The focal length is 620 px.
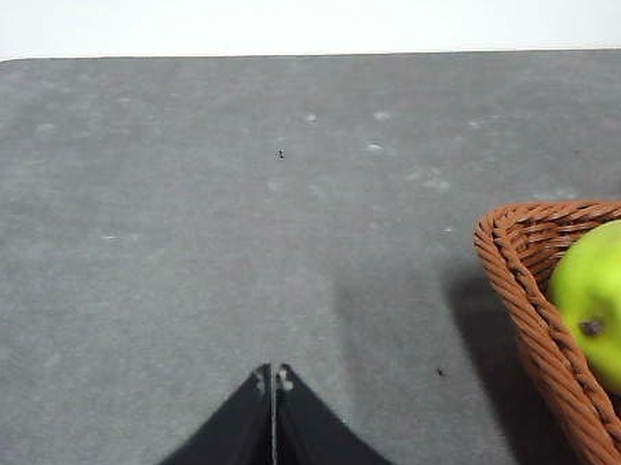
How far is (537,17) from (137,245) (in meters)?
0.58

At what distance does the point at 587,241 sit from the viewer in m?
0.27

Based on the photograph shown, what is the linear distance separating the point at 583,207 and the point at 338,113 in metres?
0.32

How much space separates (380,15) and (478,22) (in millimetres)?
114

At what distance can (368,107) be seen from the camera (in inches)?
23.74

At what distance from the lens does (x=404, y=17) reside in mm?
744

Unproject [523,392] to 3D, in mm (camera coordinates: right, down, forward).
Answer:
(97, 74, 291)

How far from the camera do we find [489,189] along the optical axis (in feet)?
1.52

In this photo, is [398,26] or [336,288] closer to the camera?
[336,288]

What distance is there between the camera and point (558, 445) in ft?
0.87

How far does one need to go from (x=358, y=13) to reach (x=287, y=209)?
0.39m

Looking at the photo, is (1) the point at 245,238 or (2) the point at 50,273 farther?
(1) the point at 245,238

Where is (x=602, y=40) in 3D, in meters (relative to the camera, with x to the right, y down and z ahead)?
(0.343, -0.226, 0.774)

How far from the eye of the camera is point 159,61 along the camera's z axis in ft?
2.39

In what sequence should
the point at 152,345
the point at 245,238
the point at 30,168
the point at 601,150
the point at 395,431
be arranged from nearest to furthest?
the point at 395,431, the point at 152,345, the point at 245,238, the point at 30,168, the point at 601,150

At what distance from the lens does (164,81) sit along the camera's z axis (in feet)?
2.18

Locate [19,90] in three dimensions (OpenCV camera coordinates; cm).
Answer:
(-30.2, -14.9, 64.4)

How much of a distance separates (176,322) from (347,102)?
354mm

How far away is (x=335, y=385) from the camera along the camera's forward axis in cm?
29.1

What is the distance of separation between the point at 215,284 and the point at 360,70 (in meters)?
0.41

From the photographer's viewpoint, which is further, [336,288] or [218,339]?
[336,288]

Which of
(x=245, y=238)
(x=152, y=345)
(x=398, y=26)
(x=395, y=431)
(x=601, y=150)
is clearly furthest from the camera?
(x=398, y=26)

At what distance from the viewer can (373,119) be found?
579 mm
